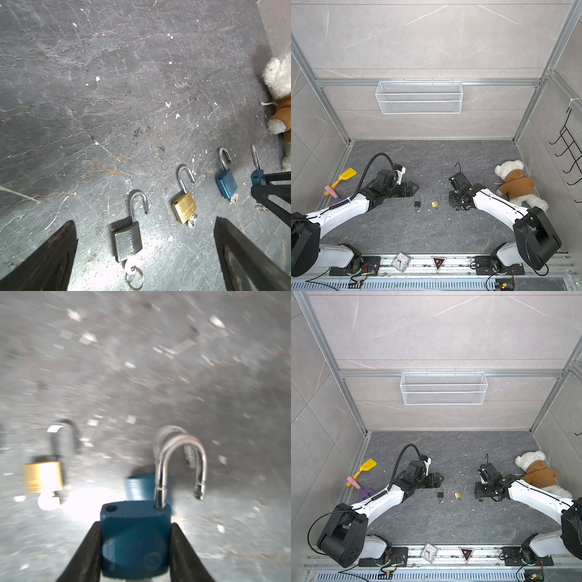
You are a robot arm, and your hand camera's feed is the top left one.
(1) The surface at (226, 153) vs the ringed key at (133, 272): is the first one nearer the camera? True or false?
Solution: False.
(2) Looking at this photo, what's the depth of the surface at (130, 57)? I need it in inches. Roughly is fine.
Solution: 9
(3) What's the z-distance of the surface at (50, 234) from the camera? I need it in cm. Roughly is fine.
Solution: 16
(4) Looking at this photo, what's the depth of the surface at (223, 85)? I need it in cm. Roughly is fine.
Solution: 35
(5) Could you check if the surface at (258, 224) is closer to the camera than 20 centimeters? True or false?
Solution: False.
